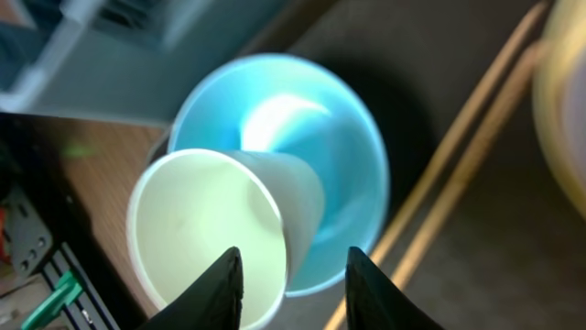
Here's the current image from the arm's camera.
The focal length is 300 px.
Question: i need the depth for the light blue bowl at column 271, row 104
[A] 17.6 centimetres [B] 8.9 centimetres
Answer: A

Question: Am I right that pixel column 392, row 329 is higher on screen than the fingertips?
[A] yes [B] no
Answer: B

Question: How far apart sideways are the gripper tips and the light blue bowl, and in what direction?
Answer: Left: 1.2 centimetres.

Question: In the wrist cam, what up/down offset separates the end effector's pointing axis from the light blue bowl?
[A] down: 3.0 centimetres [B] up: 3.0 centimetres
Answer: B

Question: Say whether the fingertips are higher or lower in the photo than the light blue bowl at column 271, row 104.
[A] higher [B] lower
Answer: B

